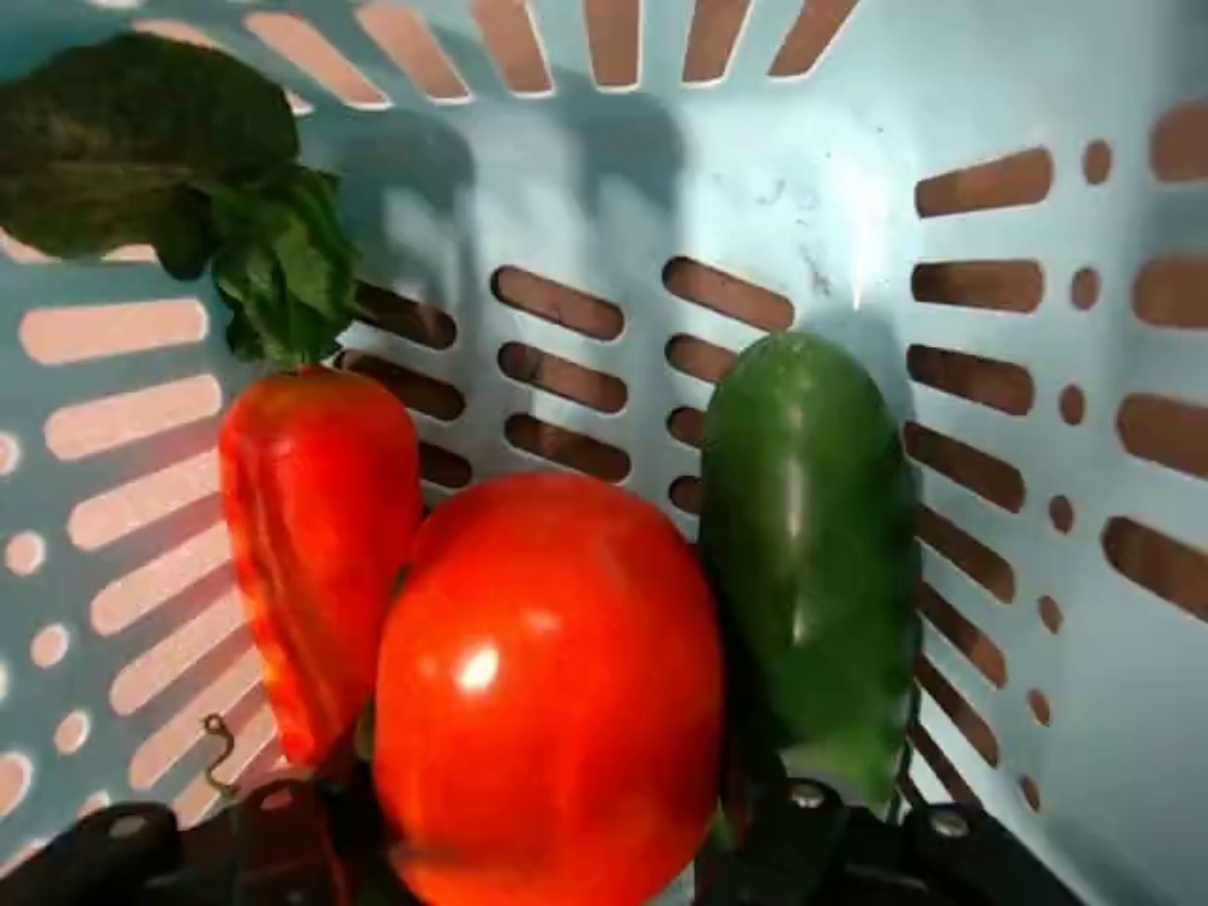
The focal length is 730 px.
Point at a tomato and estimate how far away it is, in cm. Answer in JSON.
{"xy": [548, 744], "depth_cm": 11.5}
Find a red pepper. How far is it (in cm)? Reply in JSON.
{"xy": [316, 444], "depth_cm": 14.6}
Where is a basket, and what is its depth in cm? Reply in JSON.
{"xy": [597, 193], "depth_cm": 16.9}
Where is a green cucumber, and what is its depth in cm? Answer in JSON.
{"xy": [806, 489], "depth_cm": 15.2}
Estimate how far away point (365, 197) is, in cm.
16.6
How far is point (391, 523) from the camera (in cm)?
15.6
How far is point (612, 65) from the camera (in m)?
0.133
